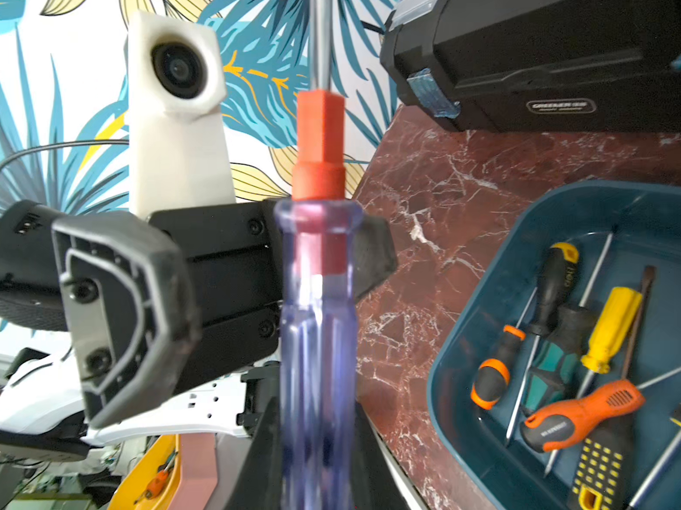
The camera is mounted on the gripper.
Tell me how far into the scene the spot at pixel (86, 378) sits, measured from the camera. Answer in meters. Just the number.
0.085

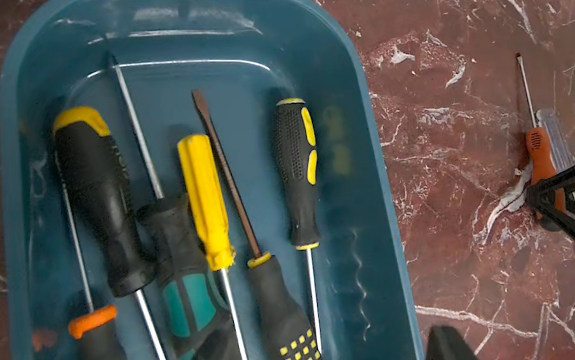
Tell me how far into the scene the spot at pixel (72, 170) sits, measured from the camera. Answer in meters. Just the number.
0.211

